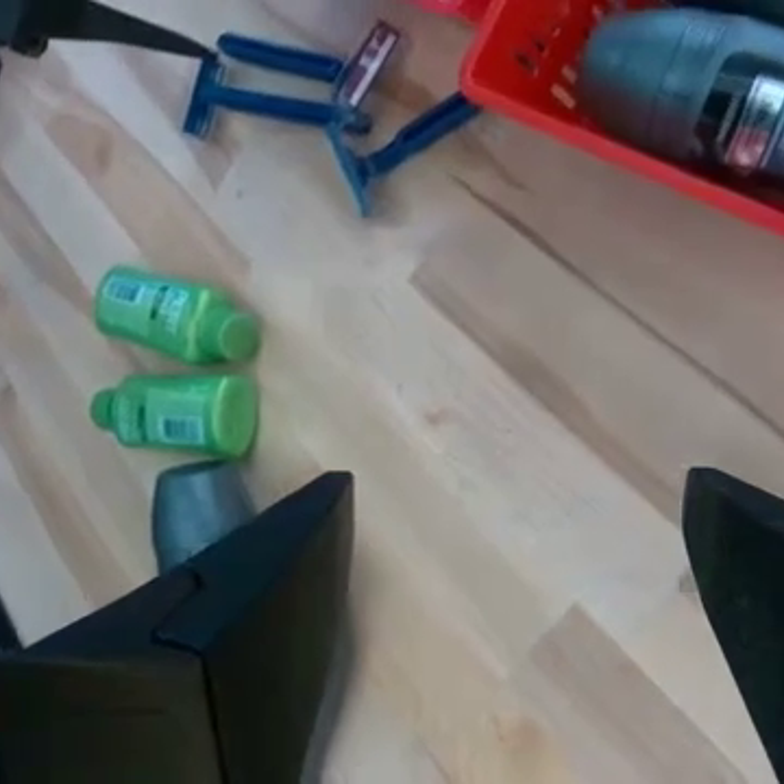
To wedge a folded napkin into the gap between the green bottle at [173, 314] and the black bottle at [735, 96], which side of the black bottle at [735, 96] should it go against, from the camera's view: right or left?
left

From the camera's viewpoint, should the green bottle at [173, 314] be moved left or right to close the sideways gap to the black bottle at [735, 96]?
right

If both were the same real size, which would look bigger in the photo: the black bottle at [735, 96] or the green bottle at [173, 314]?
the black bottle

